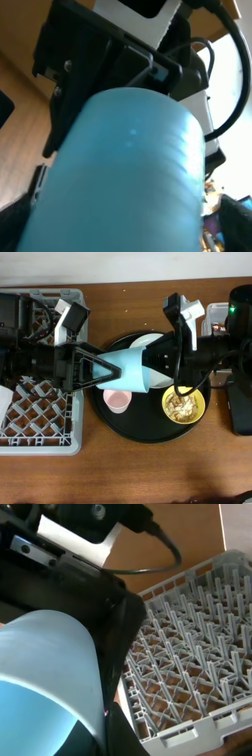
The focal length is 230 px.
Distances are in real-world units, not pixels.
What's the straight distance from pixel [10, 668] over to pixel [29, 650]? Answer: About 1.5 cm
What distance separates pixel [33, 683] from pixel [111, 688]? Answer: About 6.7 cm
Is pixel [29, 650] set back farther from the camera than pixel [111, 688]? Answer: No
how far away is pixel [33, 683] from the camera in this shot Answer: About 6.0 cm
